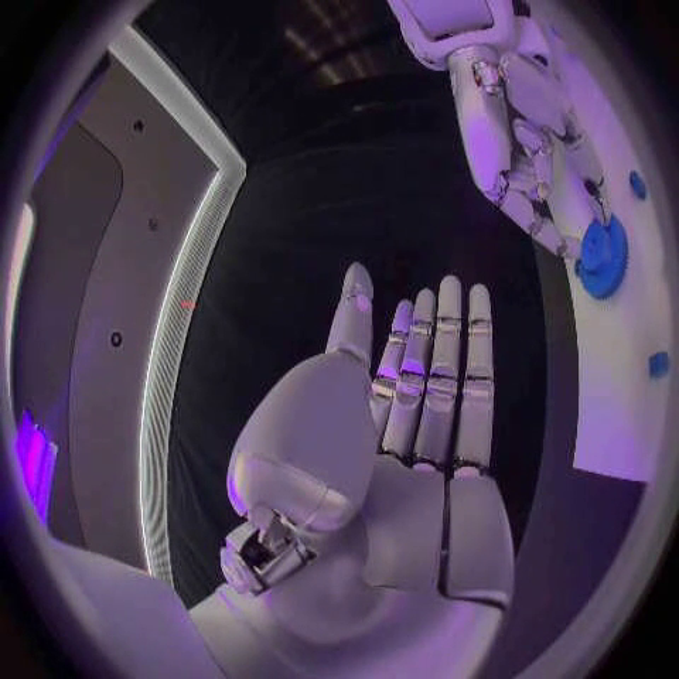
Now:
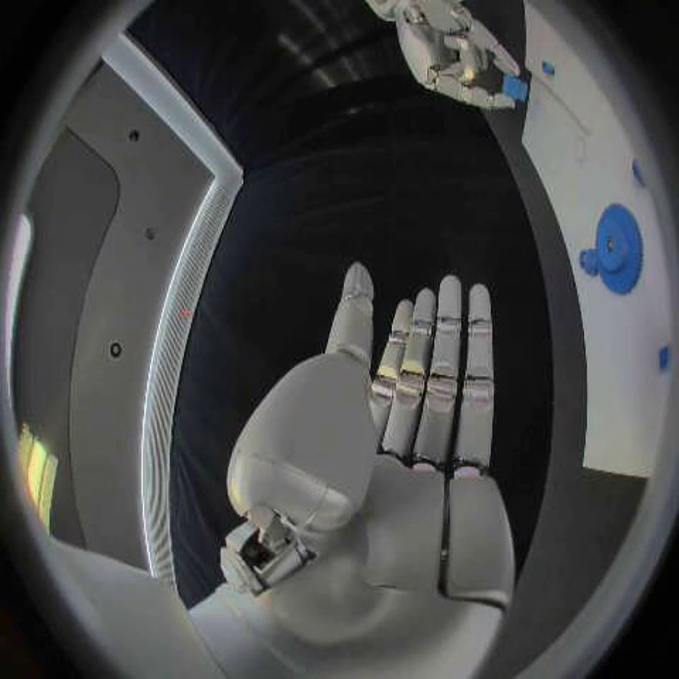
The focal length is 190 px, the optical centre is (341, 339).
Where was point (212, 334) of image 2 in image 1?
[213, 327]
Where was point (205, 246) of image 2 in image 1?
[207, 240]
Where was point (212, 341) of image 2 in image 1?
[213, 334]
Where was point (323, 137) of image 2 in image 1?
[326, 134]
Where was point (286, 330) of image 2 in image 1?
[286, 325]
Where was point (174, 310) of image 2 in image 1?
[175, 302]
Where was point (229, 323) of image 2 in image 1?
[230, 316]
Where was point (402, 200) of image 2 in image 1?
[404, 199]
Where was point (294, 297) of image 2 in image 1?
[295, 293]
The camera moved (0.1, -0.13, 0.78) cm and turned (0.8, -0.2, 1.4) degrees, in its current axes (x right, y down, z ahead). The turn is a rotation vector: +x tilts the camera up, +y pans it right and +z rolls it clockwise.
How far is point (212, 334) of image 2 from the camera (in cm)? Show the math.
Match in image 1: (213, 327)
Lens distortion: too large to triangulate
Estimated depth ≈ 107.9 cm
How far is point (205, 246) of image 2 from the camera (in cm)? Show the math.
Match in image 1: (207, 240)
Lens distortion: too large to triangulate
Estimated depth ≈ 135.5 cm
